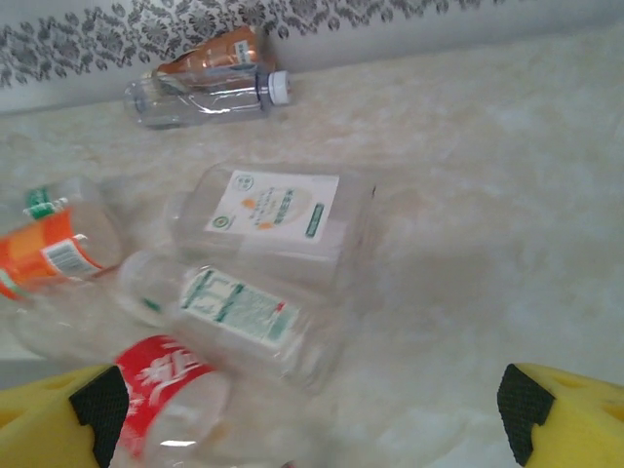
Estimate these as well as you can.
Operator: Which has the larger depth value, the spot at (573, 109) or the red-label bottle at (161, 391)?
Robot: spot at (573, 109)
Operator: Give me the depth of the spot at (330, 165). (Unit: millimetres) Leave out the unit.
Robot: 363
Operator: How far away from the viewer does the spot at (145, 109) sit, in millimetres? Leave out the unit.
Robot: 431
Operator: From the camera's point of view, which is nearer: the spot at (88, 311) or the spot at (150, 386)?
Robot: spot at (150, 386)
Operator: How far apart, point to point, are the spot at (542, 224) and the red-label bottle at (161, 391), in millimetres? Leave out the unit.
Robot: 281
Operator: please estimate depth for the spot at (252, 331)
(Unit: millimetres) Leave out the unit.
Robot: 211
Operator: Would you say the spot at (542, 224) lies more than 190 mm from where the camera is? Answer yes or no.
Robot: yes
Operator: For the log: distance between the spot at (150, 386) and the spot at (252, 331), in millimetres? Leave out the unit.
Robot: 60
